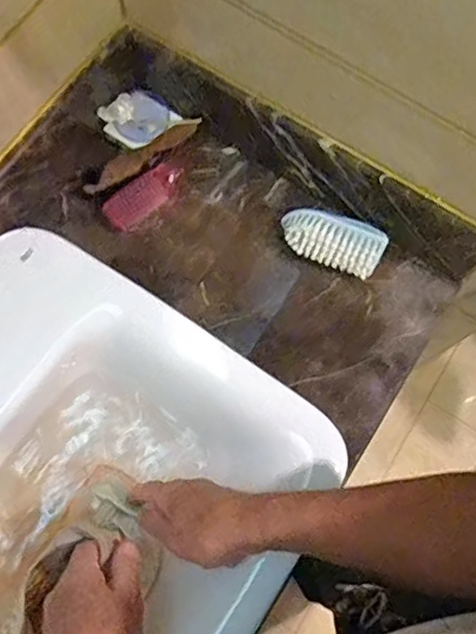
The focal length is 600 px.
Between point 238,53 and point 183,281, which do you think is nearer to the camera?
point 238,53

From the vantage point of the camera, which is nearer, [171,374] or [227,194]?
[171,374]

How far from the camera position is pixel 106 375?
66.6 centimetres

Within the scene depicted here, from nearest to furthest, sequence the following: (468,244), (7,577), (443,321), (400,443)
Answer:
(7,577)
(468,244)
(443,321)
(400,443)

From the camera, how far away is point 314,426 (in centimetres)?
62.1

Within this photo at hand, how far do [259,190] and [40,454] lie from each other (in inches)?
17.01

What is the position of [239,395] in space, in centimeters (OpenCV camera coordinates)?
(0.2, 8.4, 64.1)

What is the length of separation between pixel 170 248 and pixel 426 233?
0.32m

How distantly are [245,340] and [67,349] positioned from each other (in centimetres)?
21.6

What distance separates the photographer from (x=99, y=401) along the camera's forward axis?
2.190ft

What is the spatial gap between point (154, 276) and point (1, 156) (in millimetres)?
223

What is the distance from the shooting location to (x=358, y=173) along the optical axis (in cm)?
72.9

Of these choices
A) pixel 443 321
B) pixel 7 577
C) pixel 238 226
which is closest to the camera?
pixel 7 577

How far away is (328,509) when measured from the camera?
460mm

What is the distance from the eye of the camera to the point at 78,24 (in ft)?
2.31

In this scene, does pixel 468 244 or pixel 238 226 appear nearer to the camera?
pixel 468 244

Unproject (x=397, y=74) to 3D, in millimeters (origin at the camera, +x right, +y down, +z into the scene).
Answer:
(151, -228, 581)

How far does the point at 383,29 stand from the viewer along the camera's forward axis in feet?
1.81

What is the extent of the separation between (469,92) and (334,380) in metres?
0.34

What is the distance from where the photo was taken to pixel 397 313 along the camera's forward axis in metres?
0.77

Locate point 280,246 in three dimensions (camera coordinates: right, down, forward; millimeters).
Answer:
(55, -92, 787)

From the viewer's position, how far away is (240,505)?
1.602 ft

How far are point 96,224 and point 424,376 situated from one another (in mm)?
945
